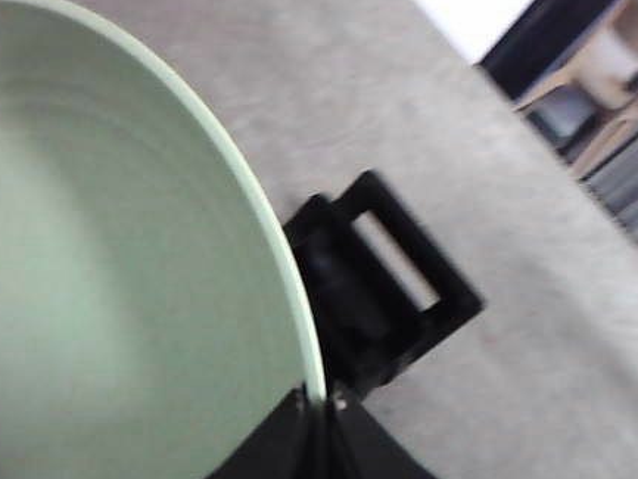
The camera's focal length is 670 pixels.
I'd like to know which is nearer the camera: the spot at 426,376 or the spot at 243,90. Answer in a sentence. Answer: The spot at 426,376 is the nearer one.
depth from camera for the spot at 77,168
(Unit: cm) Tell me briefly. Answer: Roughly 17.5 centimeters.
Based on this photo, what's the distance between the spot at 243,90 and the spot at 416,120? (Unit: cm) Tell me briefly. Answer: Around 24.3 centimeters.
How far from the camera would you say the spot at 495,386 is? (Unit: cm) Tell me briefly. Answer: Estimated at 51.8 centimeters.
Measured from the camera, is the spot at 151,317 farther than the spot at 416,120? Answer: no
